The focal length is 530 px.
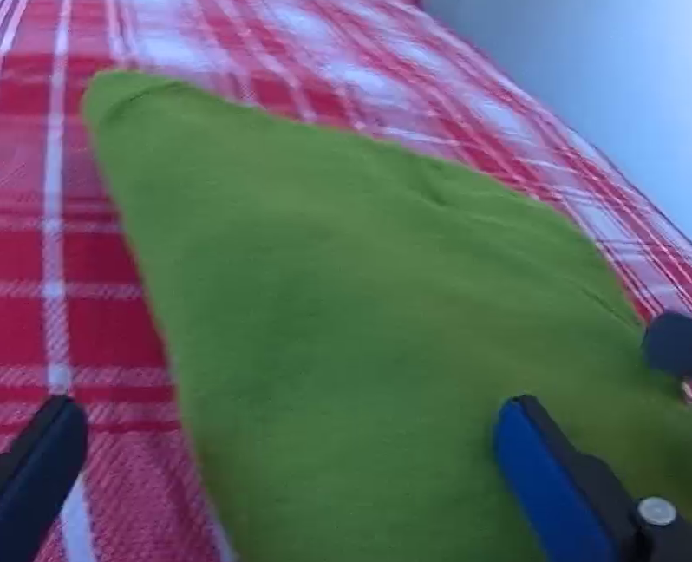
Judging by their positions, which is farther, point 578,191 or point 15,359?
point 578,191

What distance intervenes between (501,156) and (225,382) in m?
0.37

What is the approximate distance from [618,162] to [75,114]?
1541 mm

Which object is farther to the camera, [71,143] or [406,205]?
[71,143]

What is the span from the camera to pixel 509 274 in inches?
7.51

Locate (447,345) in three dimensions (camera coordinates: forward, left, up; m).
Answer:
(0.145, -0.028, -0.018)

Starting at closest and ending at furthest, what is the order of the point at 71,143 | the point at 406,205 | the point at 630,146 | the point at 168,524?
1. the point at 168,524
2. the point at 406,205
3. the point at 71,143
4. the point at 630,146

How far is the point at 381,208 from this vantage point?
7.72 inches

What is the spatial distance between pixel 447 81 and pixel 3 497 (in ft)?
1.92

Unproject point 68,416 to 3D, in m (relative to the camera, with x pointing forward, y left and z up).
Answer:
(0.093, 0.054, -0.028)

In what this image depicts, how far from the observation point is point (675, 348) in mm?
139

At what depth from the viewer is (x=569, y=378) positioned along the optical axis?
0.511ft

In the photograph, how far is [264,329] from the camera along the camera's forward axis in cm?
14.1

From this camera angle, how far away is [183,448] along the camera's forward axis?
0.14m

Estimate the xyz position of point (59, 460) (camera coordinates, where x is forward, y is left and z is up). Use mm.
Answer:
(87, 54, -35)

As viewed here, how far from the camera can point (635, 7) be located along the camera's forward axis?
1.28 metres

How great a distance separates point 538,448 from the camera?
0.329ft

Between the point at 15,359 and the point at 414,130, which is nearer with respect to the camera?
the point at 15,359

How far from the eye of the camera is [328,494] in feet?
0.37

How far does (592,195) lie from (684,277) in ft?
0.40

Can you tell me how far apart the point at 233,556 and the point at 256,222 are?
9.8 cm

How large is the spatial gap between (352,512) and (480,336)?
0.225 ft

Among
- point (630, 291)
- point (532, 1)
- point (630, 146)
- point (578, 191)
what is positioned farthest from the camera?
point (532, 1)
